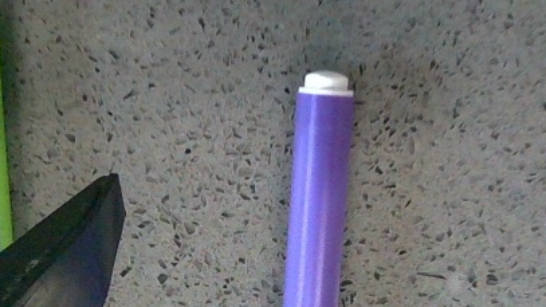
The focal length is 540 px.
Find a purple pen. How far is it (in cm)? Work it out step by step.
Position in the image: (326, 101)
Opposite edges: (288, 234), (342, 237)
Span in the image = √((342 − 288)² + (237 − 234)²) = 54 px
Physical span ≈ 1.4 cm
Depth = focal length × physical span / span in the image = 540 × 1.4 / 54 = 14.0 cm
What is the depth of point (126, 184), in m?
0.153
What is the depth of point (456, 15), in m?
0.149
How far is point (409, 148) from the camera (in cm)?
15.0
